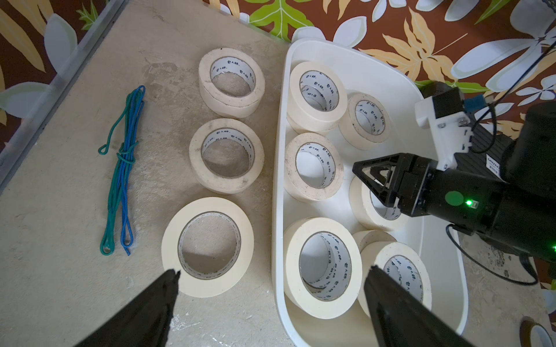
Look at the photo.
<question>Looking through the gripper camera, what's the vertical distance between the gripper's aim line and the top roll seen at (x=317, y=97)?
(A) down: 3 centimetres (B) up: 3 centimetres</question>
<answer>B</answer>
<question>gripper pushed 60 centimetres where it points... still short of the top roll seen at (x=317, y=97)?
(A) No (B) Yes</question>
<answer>A</answer>
<question>What is the current distance between the fingertips and the art tape roll seen at (x=199, y=284)?
(A) 19 centimetres (B) 10 centimetres</question>
<answer>A</answer>
<question>What's the left-right separation from the fingertips to the top roll seen at (x=317, y=97)?
(A) left: 9 centimetres (B) right: 9 centimetres</question>
<answer>B</answer>
